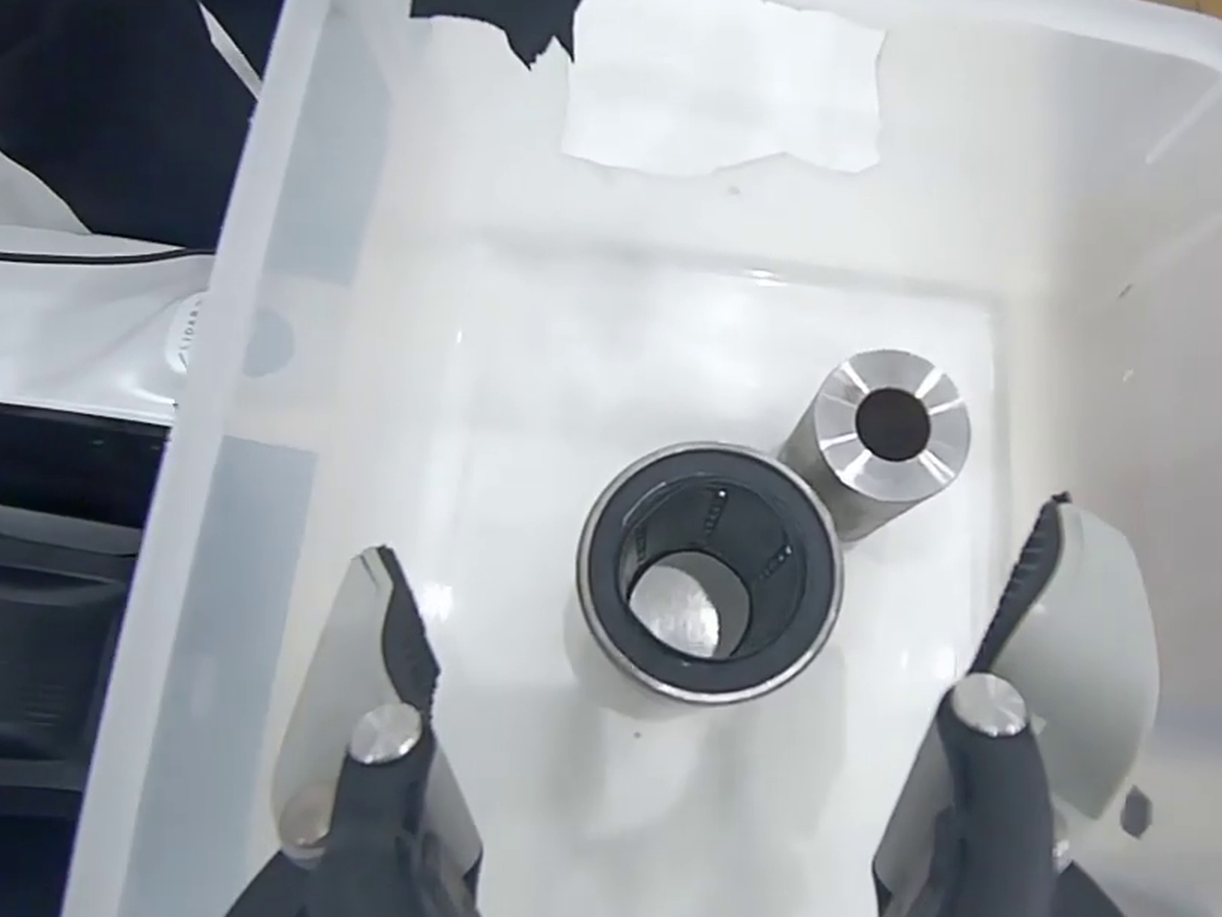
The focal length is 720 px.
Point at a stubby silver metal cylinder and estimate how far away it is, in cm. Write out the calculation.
Location: (884, 429)
Endpoints: (831, 372), (925, 499)
Size in pixels = sqrt((925 - 831)^2 + (499 - 372)^2) = 158 px
Actual size: about 3.7 cm
Depth = focal length * actual size / size in pixels = 720 * 3.7 / 158 = 16.9 cm
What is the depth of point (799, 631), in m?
0.137
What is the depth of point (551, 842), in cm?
19.1
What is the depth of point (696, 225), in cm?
21.3
